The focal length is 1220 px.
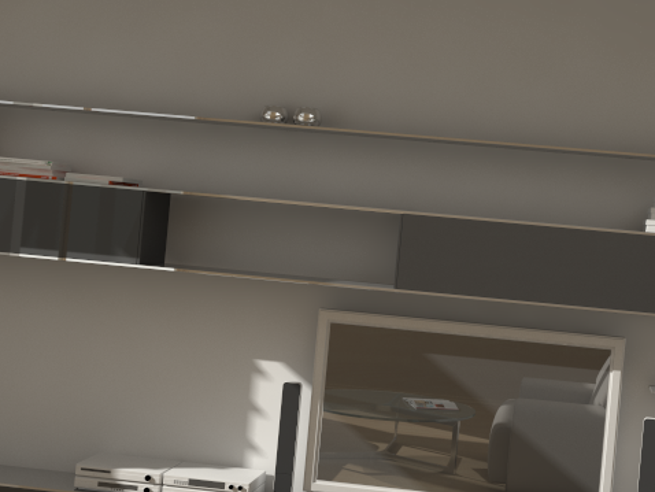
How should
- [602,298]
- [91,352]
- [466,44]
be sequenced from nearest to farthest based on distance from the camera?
[602,298]
[466,44]
[91,352]

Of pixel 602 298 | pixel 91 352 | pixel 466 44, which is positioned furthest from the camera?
pixel 91 352

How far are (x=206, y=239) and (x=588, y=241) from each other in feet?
5.22

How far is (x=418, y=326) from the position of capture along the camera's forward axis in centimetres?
483

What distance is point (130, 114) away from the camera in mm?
4959

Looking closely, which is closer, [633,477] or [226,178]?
[633,477]

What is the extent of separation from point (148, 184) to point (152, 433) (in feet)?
3.38

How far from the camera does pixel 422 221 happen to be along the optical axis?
15.1 feet

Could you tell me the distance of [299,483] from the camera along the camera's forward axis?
198 inches

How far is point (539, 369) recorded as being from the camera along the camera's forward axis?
15.5 ft

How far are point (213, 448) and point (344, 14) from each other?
6.11 ft

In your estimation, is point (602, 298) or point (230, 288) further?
point (230, 288)

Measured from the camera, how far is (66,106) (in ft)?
16.4

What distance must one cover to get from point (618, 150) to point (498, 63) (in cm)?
60

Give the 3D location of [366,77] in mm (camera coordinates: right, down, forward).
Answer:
(160, -688, 4954)

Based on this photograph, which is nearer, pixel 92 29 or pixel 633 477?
pixel 633 477

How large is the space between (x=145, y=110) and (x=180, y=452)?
142 cm

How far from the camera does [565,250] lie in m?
4.51

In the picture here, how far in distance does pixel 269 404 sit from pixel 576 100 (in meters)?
1.76

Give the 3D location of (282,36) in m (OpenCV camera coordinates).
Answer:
(-0.18, -0.86, 5.02)

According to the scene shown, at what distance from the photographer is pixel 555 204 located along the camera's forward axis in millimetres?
4809

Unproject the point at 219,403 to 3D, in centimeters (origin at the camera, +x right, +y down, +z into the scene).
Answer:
(-44, 65, 509)

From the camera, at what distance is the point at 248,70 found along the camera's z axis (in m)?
5.05
